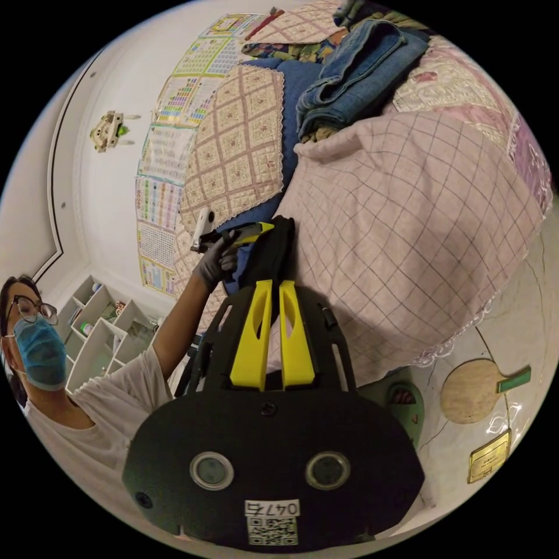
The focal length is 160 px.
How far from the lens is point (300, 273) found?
23.3cm

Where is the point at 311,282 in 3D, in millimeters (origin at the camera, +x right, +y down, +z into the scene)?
(42, -1, 205)

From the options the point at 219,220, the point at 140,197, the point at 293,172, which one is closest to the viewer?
the point at 293,172

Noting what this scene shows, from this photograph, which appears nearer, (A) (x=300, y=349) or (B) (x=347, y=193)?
(A) (x=300, y=349)

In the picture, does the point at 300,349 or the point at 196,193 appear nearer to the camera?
the point at 300,349

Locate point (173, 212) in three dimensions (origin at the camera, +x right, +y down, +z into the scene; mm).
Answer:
(-1046, -715, 1362)

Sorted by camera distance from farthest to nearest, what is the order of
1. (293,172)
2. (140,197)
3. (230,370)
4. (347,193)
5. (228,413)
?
(140,197) → (293,172) → (347,193) → (230,370) → (228,413)

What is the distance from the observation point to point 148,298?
2.030 meters

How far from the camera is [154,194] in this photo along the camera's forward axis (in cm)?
123.8

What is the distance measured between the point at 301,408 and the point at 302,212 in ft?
1.067

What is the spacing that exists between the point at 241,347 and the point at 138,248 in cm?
234.6

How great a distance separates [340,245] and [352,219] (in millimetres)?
31

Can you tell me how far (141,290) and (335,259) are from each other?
2.804 m

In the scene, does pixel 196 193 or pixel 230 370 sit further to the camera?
pixel 196 193

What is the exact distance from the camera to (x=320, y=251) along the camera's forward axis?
20.2cm

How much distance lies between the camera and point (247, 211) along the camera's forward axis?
784 mm

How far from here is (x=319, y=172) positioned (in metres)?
0.284

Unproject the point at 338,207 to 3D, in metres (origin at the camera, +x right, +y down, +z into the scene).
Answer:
(0.076, -0.097, 0.187)

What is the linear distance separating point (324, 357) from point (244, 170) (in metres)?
0.846

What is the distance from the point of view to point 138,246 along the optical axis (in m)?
1.579

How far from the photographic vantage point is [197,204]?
0.881 meters

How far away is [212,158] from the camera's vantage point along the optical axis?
69.0cm

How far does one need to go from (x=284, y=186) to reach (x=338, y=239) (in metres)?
0.678
